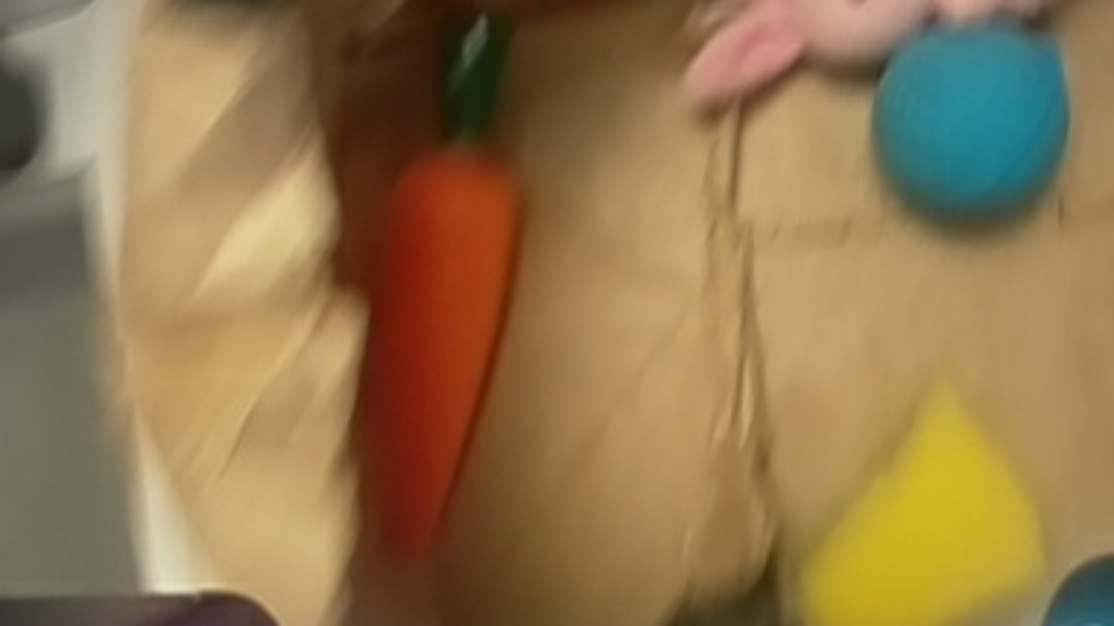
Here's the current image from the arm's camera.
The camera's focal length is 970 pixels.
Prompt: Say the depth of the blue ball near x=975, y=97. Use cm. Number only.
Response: 19.3

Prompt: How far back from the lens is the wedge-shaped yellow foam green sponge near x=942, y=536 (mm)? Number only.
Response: 202

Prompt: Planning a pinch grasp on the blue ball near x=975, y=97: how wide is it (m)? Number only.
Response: 0.040

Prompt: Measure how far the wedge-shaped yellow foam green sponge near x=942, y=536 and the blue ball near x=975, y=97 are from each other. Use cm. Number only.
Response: 9.1

